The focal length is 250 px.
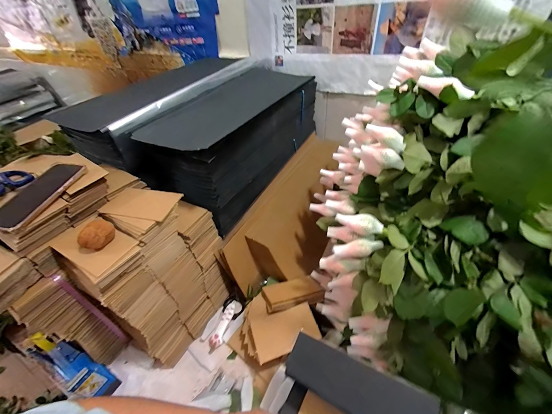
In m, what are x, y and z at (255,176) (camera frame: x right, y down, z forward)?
(-0.055, -0.085, 0.681)

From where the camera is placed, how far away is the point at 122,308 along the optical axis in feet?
1.411

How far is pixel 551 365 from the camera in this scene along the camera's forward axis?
33.8cm

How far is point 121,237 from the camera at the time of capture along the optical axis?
437 mm

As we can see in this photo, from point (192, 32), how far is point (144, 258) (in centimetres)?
106.5

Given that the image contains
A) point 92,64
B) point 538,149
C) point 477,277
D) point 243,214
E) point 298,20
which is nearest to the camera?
point 538,149

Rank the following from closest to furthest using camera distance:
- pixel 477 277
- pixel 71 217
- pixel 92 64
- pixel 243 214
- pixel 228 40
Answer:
pixel 477 277 < pixel 71 217 < pixel 243 214 < pixel 228 40 < pixel 92 64

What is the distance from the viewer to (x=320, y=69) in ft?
2.761

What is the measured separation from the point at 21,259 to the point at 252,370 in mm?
499

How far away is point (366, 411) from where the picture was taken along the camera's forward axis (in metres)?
0.382

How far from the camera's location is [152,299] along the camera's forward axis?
1.584 feet

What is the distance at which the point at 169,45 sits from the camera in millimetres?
1132

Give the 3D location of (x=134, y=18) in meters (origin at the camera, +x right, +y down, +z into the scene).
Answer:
(-0.725, -0.963, 1.261)

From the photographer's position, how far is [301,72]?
87.9cm

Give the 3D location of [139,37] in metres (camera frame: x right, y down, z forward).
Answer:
(-0.677, -0.841, 1.220)

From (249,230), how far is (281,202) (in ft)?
0.459

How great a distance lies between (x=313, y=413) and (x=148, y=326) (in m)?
0.347

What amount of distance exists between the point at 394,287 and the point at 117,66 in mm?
1825

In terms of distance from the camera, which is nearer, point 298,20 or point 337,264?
point 337,264

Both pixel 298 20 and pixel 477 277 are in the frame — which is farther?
pixel 298 20

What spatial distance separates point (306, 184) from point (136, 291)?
541 millimetres

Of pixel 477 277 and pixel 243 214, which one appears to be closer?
pixel 477 277

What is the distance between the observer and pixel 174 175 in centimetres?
60.8
